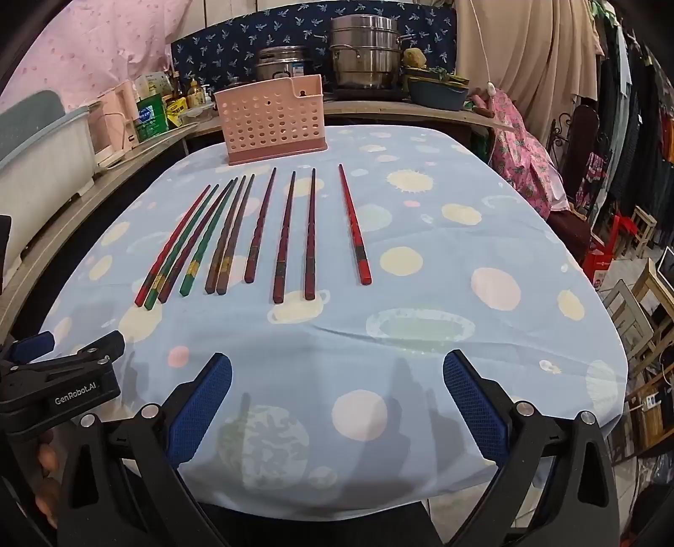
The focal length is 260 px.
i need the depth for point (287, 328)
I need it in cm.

17.0 centimeters from the camera.

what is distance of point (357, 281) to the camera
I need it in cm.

I'd estimate 19.7 centimeters.

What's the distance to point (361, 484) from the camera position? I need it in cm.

About 10.0 centimeters.

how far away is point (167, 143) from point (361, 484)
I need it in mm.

736 millimeters or so.

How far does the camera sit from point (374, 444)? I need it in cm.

Roughly 11.5 centimeters from the viewpoint.

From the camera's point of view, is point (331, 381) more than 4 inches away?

yes

